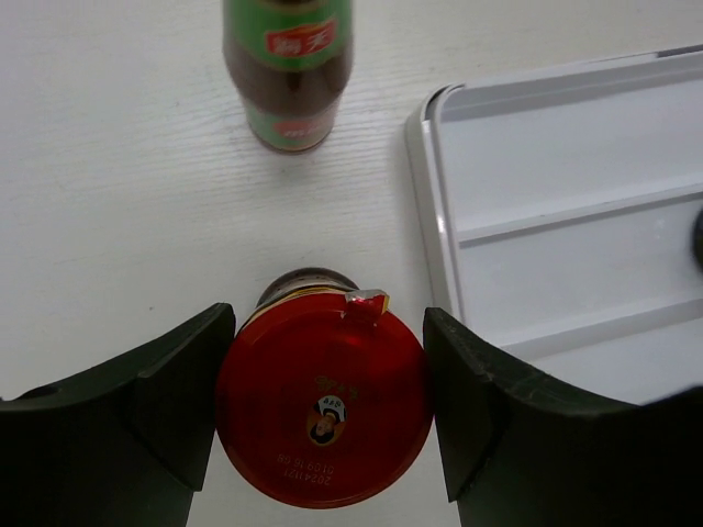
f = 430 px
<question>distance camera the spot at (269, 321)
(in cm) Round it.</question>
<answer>12 centimetres</answer>
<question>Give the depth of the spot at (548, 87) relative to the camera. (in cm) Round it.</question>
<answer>25 centimetres</answer>
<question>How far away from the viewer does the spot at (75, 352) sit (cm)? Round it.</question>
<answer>26 centimetres</answer>
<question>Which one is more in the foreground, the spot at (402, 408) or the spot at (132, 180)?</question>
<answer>The spot at (402, 408)</answer>
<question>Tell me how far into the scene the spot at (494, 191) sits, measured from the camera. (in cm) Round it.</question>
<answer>28 centimetres</answer>
